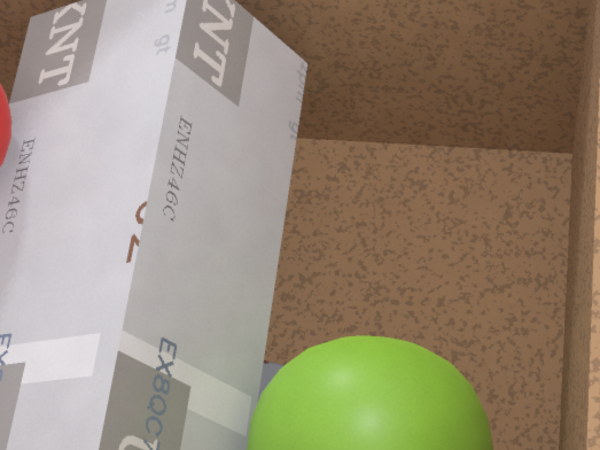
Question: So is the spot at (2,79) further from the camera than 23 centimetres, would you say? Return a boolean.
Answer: True

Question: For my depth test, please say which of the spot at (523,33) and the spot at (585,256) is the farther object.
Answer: The spot at (523,33)

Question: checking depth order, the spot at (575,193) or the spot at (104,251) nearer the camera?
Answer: The spot at (104,251)

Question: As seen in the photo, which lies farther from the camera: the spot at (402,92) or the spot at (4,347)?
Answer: The spot at (402,92)

